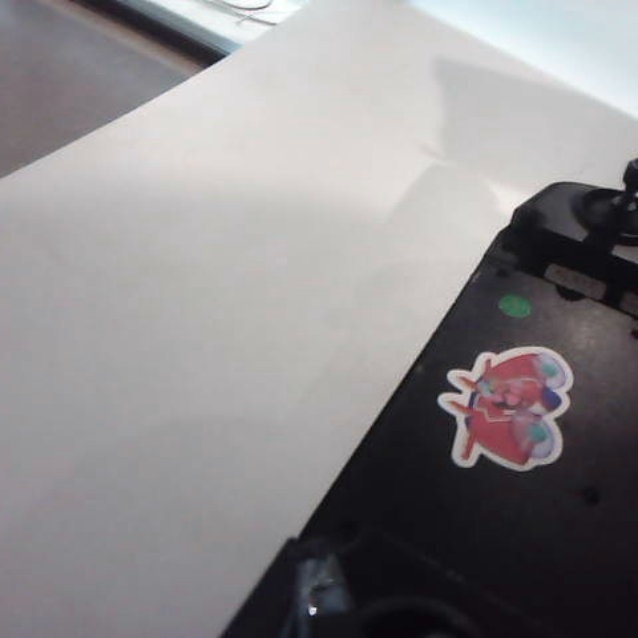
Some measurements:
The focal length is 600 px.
How far is the pinkish sticker in front of your fingers, counting only the direction they point?
A. 12.1 cm
B. 20.5 cm
C. 7.1 cm
D. 34.8 cm
-> C.
Find the depth of the small green light at (515, 306).
A. 19.7 cm
B. 28.6 cm
C. 13.5 cm
-> A.
How far is the pinkish sticker laterally from where the fingertips are?
A. right by 4.9 cm
B. left by 4.9 cm
-> A.
What side-to-side motion aligns the claw with the small green light at (515, 306)?
A. right by 5.8 cm
B. left by 5.8 cm
-> A.
